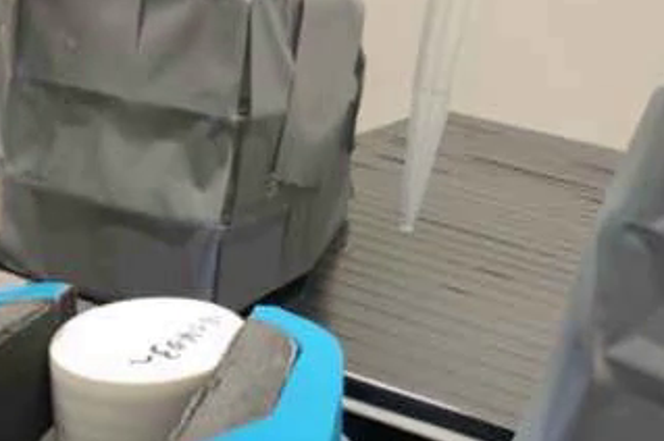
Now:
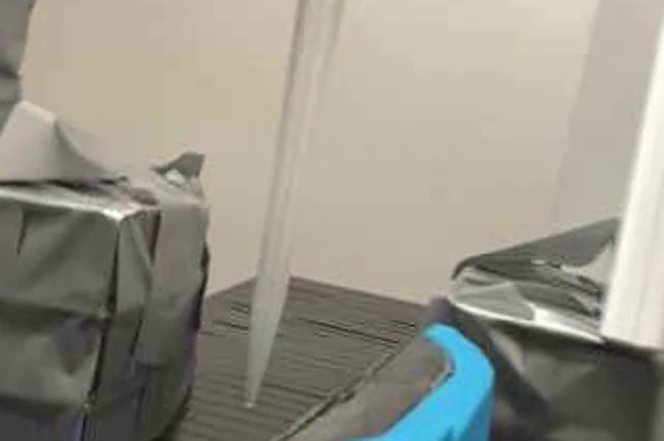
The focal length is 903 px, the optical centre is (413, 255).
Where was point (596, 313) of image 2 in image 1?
out of view
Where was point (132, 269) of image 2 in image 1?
[268, 63]
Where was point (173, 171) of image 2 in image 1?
out of view
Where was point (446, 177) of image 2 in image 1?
out of view
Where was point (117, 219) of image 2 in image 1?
out of view
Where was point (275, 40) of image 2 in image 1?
out of view
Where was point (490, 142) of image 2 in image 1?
out of view
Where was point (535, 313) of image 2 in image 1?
out of view
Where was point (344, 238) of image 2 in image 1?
[517, 70]
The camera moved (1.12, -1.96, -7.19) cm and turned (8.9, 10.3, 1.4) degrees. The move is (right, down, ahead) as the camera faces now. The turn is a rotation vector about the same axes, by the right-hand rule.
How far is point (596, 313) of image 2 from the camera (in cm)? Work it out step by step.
Match in image 1: out of view, so can't triangulate
Depth ≈ 31.2 cm
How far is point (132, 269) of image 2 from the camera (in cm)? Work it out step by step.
Match in image 1: (268, 63)
Lens distortion: small
With the camera's turn undone = (268, 63) rotated by (-8.9, -10.3, -1.4) degrees = (96, 207)
Parallax in y = 207 − 269 = -62 px
Pixels from centre = 207 − 255 = -48 px
Depth = (focal length × move down − pixels from centre × move ahead) ÷ parallax = (903 × (-1.96) − (-48) × (-7.19)) ÷ (-62) = (-1769.88 − 345.12) ÷ (-62) = -2115 ÷ (-62) = 34.1 cm
